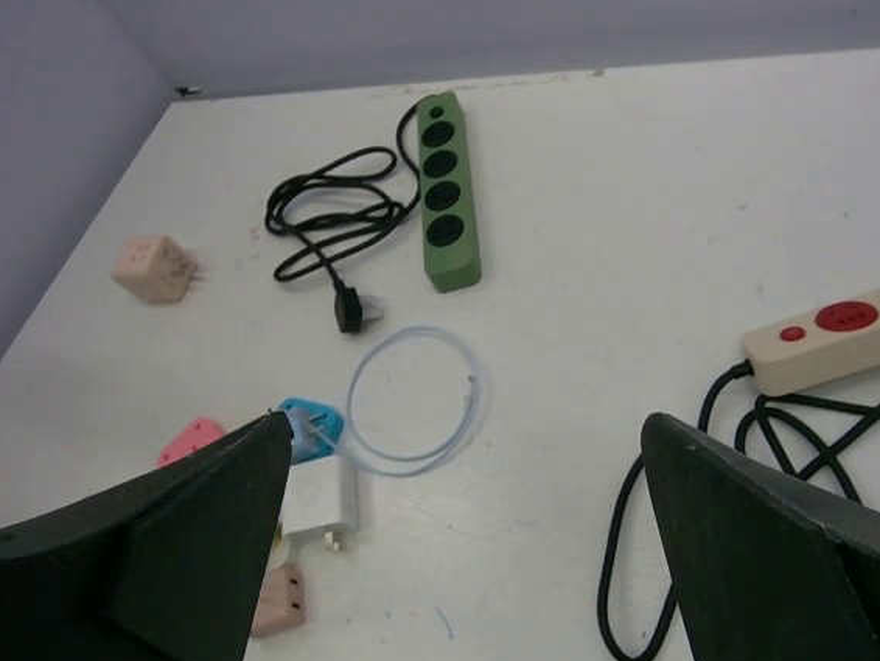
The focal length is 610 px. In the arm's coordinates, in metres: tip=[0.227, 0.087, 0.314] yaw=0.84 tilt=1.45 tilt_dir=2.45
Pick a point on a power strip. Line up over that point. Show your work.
Power strip: at (843, 338)
Going straight down, the gripper lands at: (620, 620)
Offset right in the picture ≈ 0.167 m
Offset up in the picture ≈ 0.150 m
Picture right, in the arm's axes = (cos(yaw), sin(yaw)) = (cos(0.84), sin(0.84)) = (0.667, 0.745)
Picture up, in the arm's axes = (-sin(yaw), cos(yaw)) = (-0.745, 0.667)
Move = offset right × picture right + offset up × picture up = 0.167 × (0.667, 0.745) + 0.150 × (-0.745, 0.667) = (0.000, 0.224) m
Goal = tip + move = (0.227, 0.087) + (0.000, 0.224) = (0.227, 0.311) m
Length of the move = √(0.000² + 0.224²) = 0.224 m
Already lined up (within 0.02 m)? 0.224 ≥ 0.02, so no
